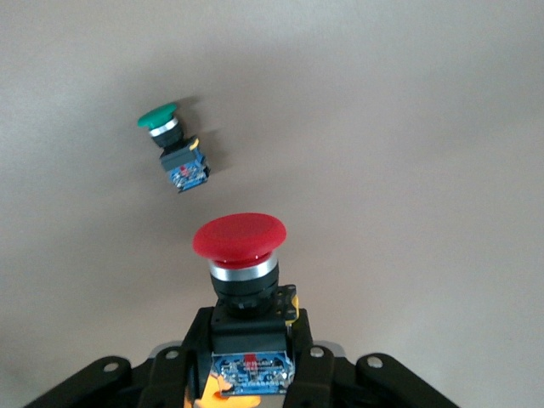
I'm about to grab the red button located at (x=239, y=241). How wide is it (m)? 0.039
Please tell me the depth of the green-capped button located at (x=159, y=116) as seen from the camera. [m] 0.296
